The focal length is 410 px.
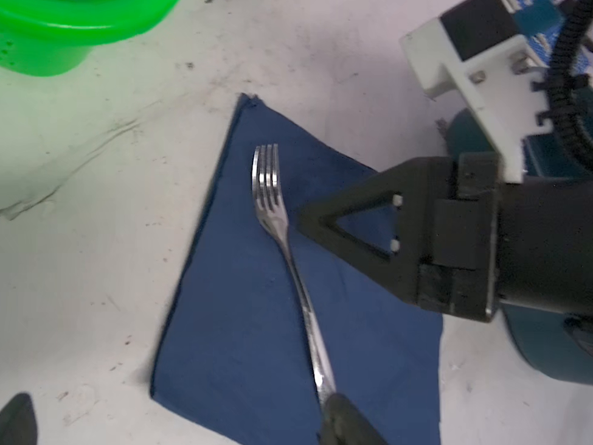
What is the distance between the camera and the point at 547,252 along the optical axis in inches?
8.10

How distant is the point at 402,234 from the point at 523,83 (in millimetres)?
90

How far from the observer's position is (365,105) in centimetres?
37.4

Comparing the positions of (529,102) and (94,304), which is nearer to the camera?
(94,304)

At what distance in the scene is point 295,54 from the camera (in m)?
0.338

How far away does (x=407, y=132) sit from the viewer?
0.397m

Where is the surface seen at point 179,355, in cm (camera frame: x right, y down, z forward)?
(-6.5, 6.8, 22.2)

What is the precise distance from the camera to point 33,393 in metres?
0.177

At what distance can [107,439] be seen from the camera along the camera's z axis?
194mm

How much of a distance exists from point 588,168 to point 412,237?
3.19 inches

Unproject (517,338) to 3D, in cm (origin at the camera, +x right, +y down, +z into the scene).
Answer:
(16.8, 8.4, 40.0)

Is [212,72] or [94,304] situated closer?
[94,304]

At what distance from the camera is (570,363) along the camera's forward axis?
0.374 metres

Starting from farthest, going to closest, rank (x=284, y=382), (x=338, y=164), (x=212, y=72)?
(x=338, y=164) → (x=212, y=72) → (x=284, y=382)

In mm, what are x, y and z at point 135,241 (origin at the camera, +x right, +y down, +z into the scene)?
(-92, 11, 223)

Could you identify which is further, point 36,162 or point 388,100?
point 388,100

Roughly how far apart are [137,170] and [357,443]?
0.632 ft

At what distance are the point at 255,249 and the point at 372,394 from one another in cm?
11.6

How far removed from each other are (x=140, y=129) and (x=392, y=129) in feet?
0.753

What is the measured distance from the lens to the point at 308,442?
26.2cm

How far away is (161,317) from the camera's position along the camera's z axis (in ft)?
0.735

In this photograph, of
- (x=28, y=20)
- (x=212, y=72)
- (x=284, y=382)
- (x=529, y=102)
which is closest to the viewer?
(x=28, y=20)

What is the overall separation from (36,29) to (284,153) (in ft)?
0.648
